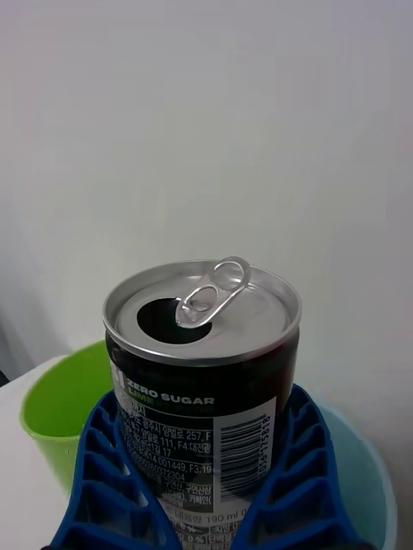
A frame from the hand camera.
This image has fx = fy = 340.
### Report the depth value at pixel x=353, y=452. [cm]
Approx. 22.9 centimeters.

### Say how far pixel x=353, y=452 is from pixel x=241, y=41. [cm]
Approx. 28.7 centimeters.

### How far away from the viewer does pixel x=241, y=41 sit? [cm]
Approx. 22.2 centimeters.

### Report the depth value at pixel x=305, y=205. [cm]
Approx. 24.1 centimeters.

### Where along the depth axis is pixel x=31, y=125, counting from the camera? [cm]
Approx. 47.7 centimeters.

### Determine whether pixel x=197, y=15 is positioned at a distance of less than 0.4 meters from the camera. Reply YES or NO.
YES.

